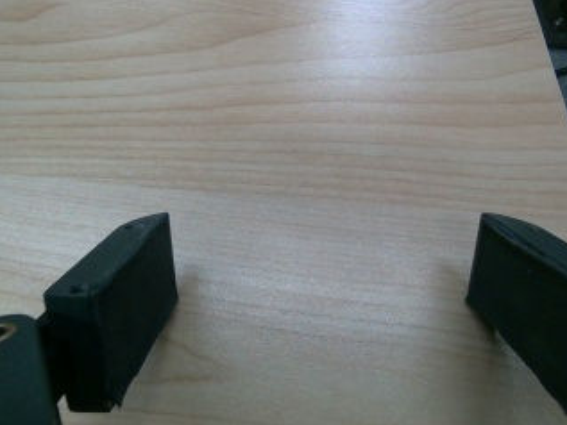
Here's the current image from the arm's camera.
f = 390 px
the surface at (471, 377) distance to camera = 9.3 centimetres.
the surface at (313, 170) distance from lens = 12.2 centimetres.
the surface at (548, 272) distance from lens = 6.6 centimetres.
closer to camera (the surface at (546, 315) vs the surface at (188, 254)) = The surface at (546, 315).
the surface at (233, 159) distance from viewpoint = 12.5 centimetres.
depth of the surface at (516, 100) = 13.4 centimetres.
range the surface at (516, 100) to the surface at (548, 272) = 9.2 centimetres.
